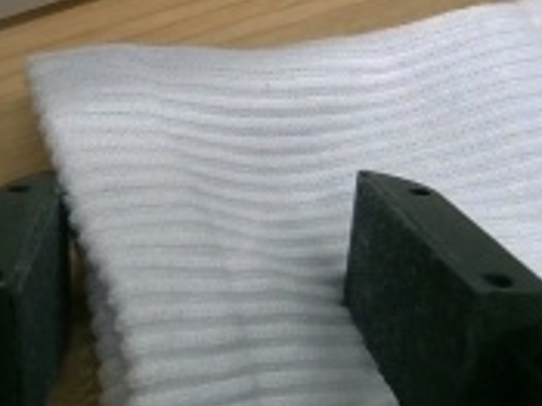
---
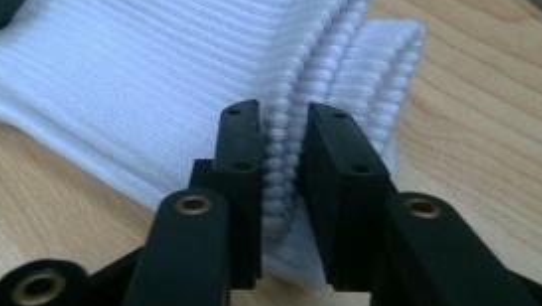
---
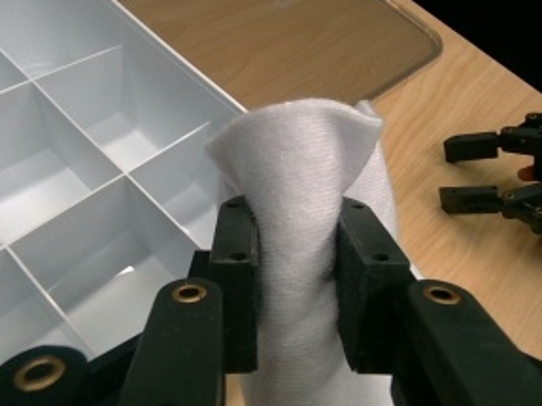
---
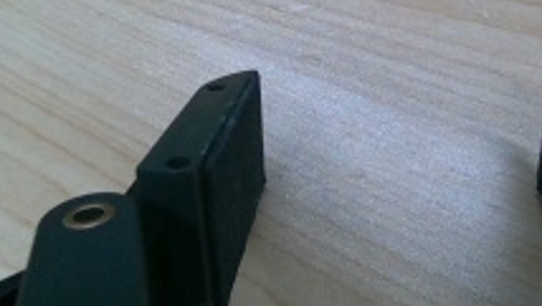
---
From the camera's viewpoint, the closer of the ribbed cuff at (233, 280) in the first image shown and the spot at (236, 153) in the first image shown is the ribbed cuff at (233, 280) in the first image shown.
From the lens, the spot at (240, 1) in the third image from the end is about 14 cm away.
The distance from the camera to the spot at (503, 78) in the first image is 19 cm.
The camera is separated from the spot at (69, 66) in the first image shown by 13 cm.
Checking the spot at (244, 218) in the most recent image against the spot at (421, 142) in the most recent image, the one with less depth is the spot at (244, 218) in the most recent image.
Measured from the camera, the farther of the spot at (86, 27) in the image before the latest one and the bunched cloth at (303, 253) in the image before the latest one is the spot at (86, 27) in the image before the latest one.
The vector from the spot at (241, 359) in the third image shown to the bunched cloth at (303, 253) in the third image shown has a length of 3 cm.
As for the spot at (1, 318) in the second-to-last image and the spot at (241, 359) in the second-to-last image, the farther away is the spot at (1, 318) in the second-to-last image.
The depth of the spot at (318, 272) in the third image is 10 cm.
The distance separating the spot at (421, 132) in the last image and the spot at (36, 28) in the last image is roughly 9 cm.
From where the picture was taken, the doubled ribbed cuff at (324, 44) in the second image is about 12 cm away.
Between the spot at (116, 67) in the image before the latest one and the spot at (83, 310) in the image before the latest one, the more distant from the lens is the spot at (116, 67) in the image before the latest one.
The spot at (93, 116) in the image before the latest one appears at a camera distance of 33 cm.
